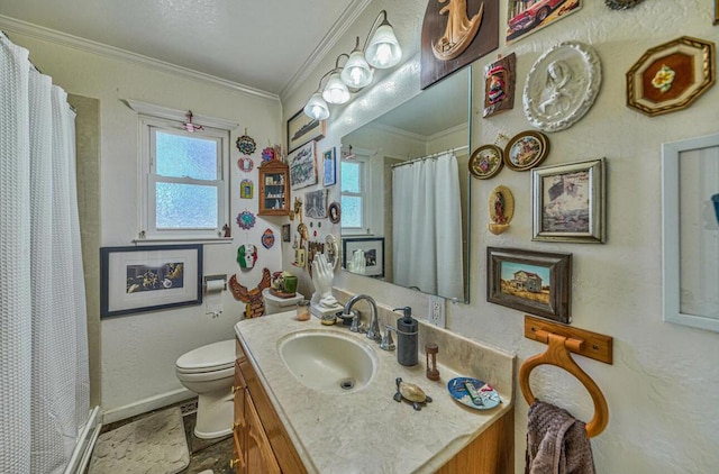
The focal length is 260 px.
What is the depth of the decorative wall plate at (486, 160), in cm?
79.7
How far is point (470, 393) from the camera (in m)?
0.737
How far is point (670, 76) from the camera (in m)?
0.499
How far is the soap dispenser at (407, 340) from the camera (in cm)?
90.2
